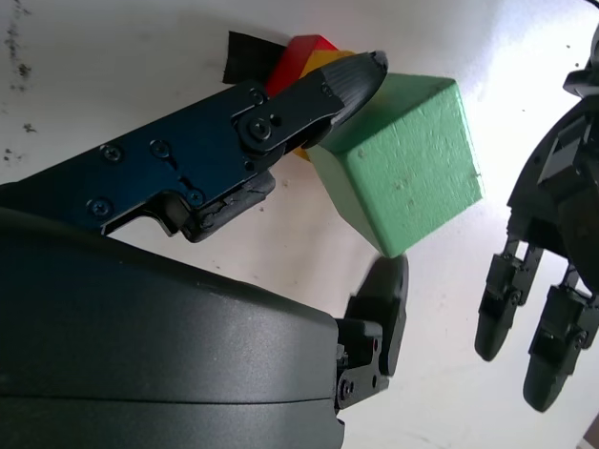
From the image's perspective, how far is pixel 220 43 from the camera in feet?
0.73

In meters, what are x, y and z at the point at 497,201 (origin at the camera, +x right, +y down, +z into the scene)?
(0.188, -0.022, 0.351)

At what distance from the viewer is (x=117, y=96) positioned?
216 mm

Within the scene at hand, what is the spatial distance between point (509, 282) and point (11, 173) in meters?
0.33

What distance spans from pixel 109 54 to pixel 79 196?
17.4 cm

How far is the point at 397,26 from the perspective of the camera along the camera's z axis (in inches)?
9.84

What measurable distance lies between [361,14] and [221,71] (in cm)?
9.8

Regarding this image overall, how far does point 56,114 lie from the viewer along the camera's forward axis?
0.21m

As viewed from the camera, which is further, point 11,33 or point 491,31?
point 491,31

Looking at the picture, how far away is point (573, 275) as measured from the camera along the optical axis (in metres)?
0.23

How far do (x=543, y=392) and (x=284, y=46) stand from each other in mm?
274

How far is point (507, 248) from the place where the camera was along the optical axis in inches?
10.80

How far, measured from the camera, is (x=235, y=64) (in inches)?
8.97

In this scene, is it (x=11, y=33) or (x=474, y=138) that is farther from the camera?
(x=474, y=138)

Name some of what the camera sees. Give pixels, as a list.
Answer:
- green block [402,172]

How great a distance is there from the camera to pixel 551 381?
230 millimetres

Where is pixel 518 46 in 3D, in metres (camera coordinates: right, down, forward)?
(0.171, -0.139, 0.287)

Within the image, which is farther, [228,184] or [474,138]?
[474,138]
